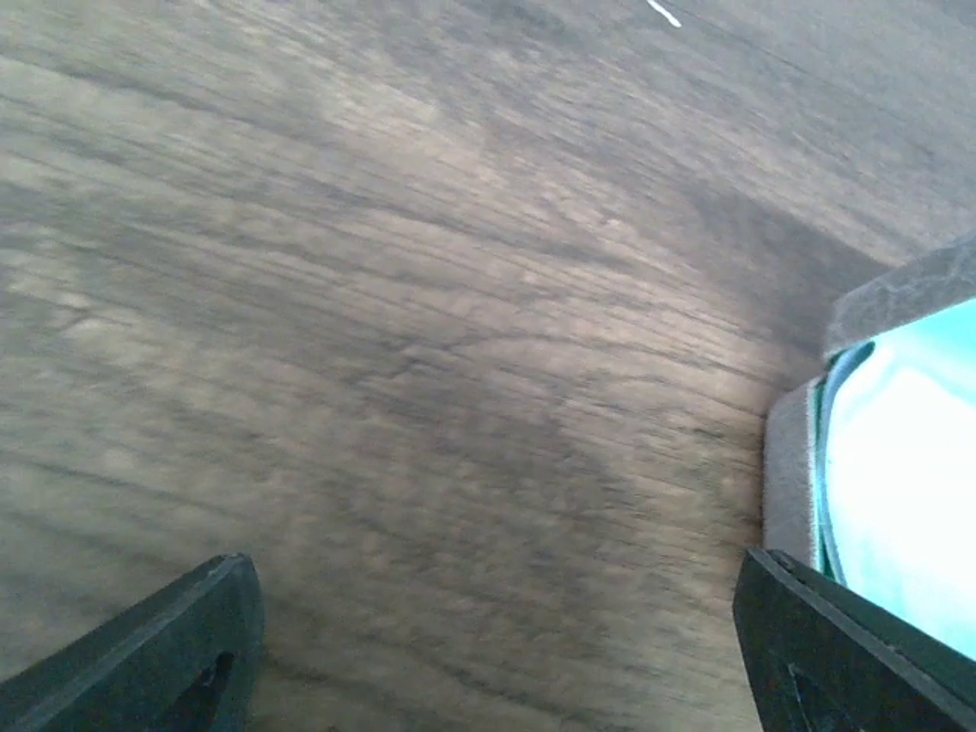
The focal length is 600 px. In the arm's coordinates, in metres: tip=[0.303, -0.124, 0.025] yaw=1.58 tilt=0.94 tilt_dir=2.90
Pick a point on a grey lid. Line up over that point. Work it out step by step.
Grey lid: pixel (934, 282)
Where the gripper would land: (465, 600)
Error right in the image ≈ 0.080 m
Error up in the image ≈ 0.055 m
Image right, in the arm's axes = (cos(yaw), sin(yaw)) = (cos(1.58), sin(1.58)) = (-0.009, 1.000)
Image up, in the arm's axes = (-sin(yaw), cos(yaw)) = (-1.000, -0.009)
Move = error right × image right + error up × image up = 0.080 × (-0.009, 1.000) + 0.055 × (-1.000, -0.009) = (-0.056, 0.080) m
New position = tip + move = (0.303, -0.124) + (-0.056, 0.080) = (0.247, -0.044) m
Length of the move = √((-0.056)² + 0.080²) = 0.098 m
Lined up to begin with (within 0.02 m)? 0.098 ≥ 0.02, so no
